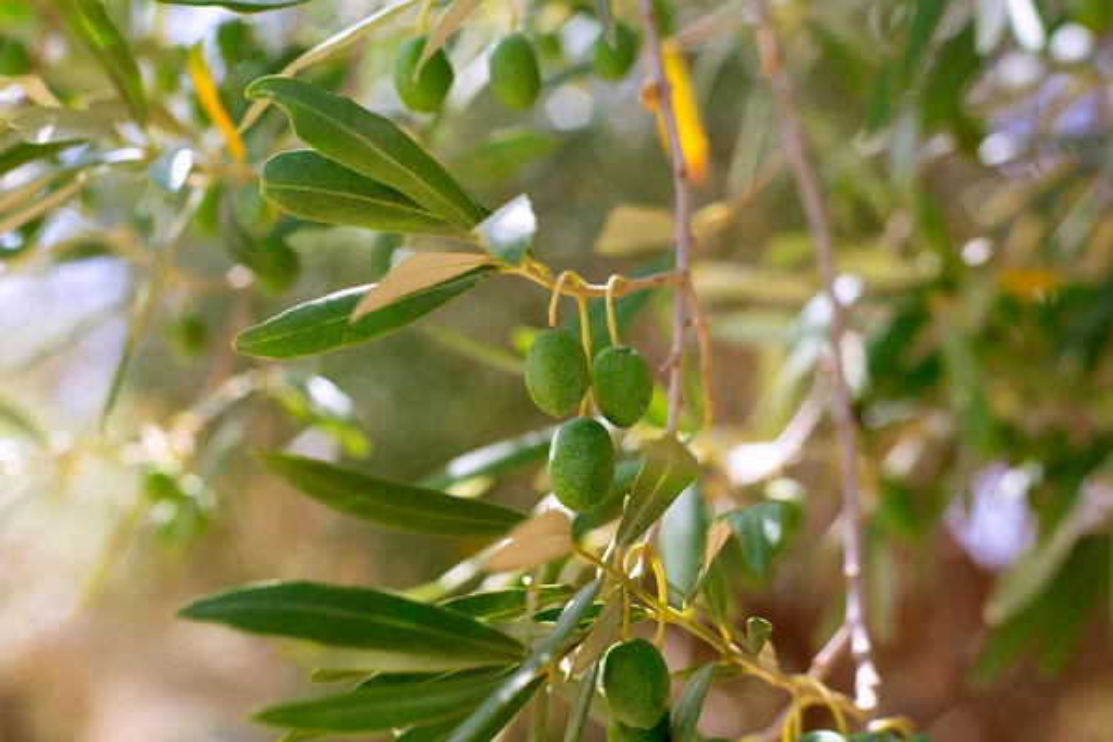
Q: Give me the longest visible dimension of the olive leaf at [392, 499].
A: 0.057 meters.
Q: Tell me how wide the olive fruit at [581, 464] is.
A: 0.013 meters.
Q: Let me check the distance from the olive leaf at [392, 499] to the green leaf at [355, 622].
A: 0.056 meters.
